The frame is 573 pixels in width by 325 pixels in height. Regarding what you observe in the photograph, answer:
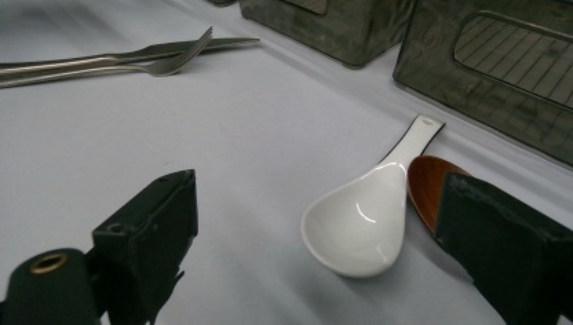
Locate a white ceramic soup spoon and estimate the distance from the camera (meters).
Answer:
(367, 221), 0.140 meters

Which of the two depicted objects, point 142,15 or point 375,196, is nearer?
point 375,196

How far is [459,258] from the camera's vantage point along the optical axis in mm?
81

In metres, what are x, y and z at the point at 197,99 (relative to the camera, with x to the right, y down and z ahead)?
(-0.064, -0.045, 0.215)

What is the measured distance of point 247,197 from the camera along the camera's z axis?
15.9 cm

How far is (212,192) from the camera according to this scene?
0.16 meters

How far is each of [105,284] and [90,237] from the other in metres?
0.10

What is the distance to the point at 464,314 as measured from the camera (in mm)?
119

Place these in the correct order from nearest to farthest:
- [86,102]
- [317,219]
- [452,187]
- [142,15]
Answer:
[452,187] → [317,219] → [86,102] → [142,15]

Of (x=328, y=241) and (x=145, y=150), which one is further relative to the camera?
(x=145, y=150)

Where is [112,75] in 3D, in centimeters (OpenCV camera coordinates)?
(-14.1, -7.1, 24.1)

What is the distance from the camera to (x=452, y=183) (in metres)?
0.08

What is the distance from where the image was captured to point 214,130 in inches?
7.63

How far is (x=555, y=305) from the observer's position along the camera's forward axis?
0.06 metres

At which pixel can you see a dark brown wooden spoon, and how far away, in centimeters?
(424, 183), 14.6 centimeters

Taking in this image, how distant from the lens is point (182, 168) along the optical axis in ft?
0.57

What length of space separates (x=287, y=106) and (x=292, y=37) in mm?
90

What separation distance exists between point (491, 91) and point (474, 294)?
4.56 inches

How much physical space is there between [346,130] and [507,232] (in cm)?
13.0
